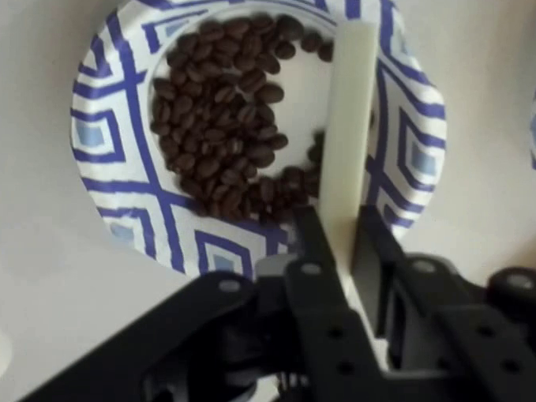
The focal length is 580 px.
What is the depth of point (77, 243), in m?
0.309
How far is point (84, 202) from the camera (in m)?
0.294
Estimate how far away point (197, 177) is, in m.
0.269
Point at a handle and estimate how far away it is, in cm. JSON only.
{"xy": [349, 125], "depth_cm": 15.1}
